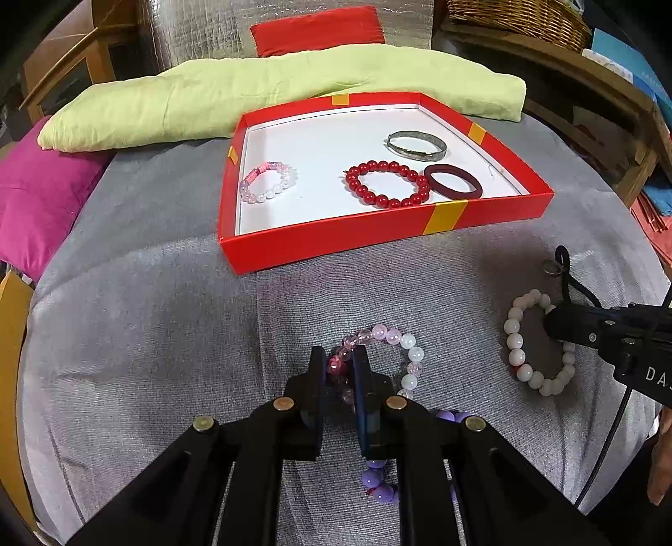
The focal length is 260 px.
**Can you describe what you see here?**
My black gripper is over a grey cloth surface with beaded bracelets on it, in front of a red-rimmed tray holding more bracelets and bangles, with cushions and wooden furniture behind.

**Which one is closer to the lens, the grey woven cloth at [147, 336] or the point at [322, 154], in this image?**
the grey woven cloth

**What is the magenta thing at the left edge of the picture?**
A cushion.

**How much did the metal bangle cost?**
I can't tell the bangle's price from the photo.

